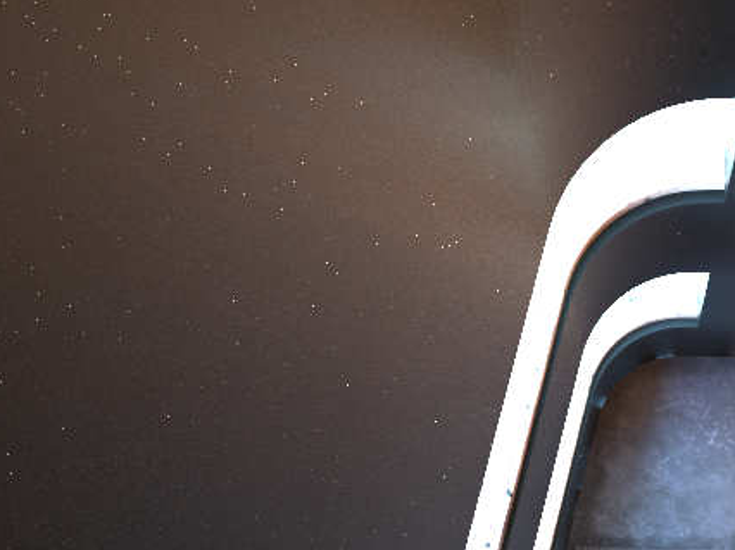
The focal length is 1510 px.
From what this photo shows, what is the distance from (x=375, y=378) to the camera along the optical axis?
9.41 feet

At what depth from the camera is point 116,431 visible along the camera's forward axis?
160cm

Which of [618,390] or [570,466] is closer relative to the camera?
[570,466]

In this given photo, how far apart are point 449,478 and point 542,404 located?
7.70 ft

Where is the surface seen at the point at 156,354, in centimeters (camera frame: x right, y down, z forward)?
(-23, 8, 166)

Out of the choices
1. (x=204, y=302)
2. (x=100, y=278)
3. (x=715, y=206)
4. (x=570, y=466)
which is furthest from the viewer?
(x=570, y=466)

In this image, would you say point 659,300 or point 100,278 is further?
point 659,300

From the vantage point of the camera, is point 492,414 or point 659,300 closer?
point 492,414

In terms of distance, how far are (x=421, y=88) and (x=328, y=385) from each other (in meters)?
0.54

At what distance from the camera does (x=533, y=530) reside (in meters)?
7.58

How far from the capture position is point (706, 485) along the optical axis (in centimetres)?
1103

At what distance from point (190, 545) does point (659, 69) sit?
3095 millimetres

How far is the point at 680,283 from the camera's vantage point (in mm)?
11145

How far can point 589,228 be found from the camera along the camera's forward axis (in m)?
6.47

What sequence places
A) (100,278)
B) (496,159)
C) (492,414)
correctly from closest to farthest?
(100,278), (496,159), (492,414)

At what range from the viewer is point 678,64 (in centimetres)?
470

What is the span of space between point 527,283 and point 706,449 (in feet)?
21.7

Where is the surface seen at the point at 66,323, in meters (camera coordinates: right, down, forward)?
(-0.28, 0.04, 1.40)

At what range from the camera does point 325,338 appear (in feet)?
7.88

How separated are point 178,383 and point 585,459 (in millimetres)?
9286

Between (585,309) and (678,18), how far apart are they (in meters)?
3.12

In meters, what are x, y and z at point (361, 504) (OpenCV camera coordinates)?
(-0.01, 0.44, 3.05)

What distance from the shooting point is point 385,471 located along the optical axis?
3217 mm
